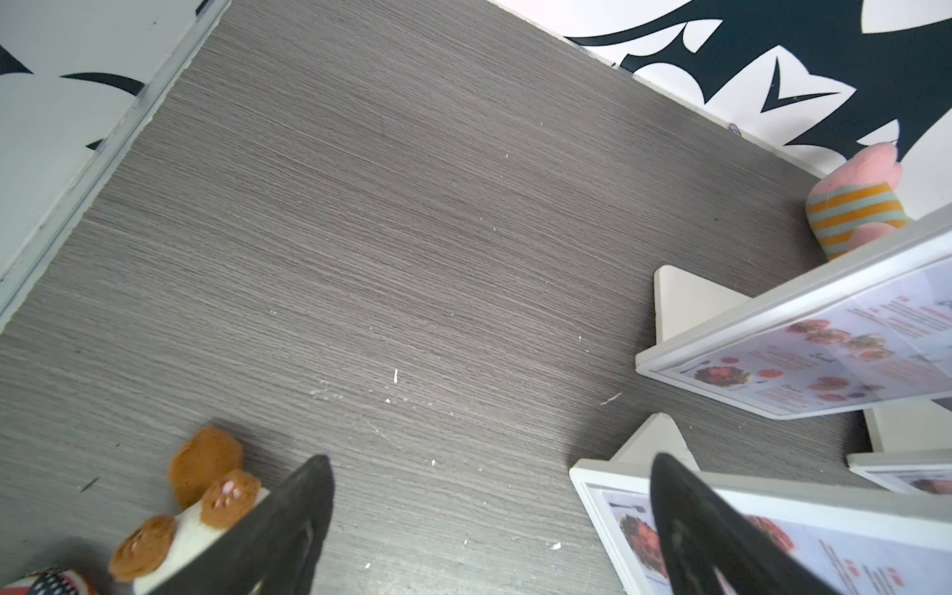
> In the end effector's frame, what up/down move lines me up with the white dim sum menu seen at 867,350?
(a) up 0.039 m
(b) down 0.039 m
b
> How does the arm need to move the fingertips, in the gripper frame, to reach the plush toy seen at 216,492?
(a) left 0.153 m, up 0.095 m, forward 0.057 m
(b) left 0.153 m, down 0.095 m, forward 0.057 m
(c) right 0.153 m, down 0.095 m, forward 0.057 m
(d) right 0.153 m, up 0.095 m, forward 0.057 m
b
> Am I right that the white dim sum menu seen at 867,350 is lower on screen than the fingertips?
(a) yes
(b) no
b
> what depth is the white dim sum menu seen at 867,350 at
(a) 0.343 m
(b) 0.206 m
b
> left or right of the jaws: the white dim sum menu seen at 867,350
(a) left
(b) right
b
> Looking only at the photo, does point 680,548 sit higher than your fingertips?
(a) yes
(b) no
b
